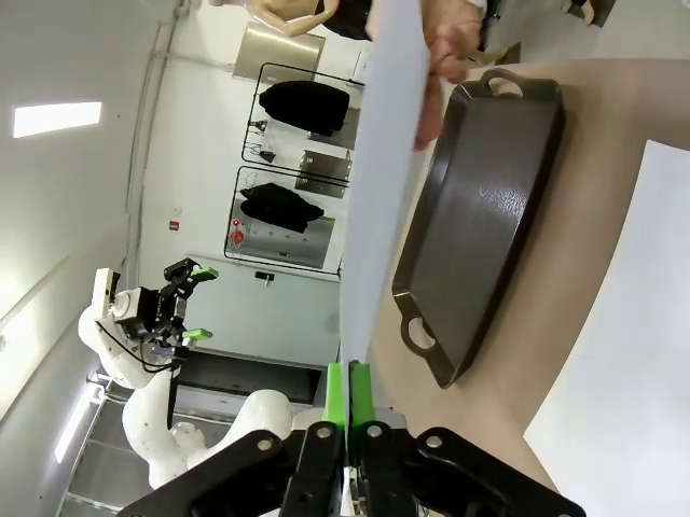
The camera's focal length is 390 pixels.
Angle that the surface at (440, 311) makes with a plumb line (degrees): 89
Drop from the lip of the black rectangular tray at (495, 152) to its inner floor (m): 0.023
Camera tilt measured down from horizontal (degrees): 13
